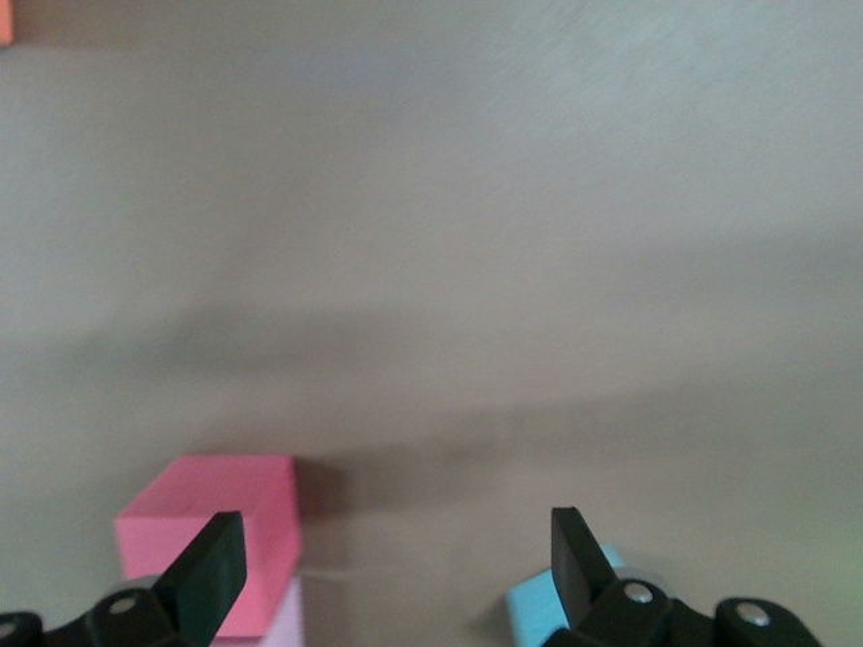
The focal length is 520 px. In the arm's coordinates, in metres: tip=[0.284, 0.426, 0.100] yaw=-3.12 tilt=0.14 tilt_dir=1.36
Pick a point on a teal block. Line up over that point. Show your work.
Teal block: at (540, 612)
Spot straight below the gripper: (417, 393)
Offset right in the image ≈ 0.063 m
Offset up in the image ≈ -0.120 m
Image right, in the arm's axes = (cos(yaw), sin(yaw)) = (cos(-3.12), sin(-3.12)) = (-1.000, -0.022)
Image up, in the arm's axes = (-sin(yaw), cos(yaw)) = (0.022, -1.000)
Move = offset right * image right + offset up * image up = 0.063 * (-1.000, -0.022) + (-0.120) * (0.022, -1.000) = (-0.066, 0.119) m
Goal = tip + move = (0.284, 0.426) + (-0.066, 0.119) = (0.218, 0.545) m
Length of the move = sqrt((-0.066)^2 + 0.119^2) = 0.136 m
Lined up before the move (within 0.02 m)? 0.136 >= 0.02, so no
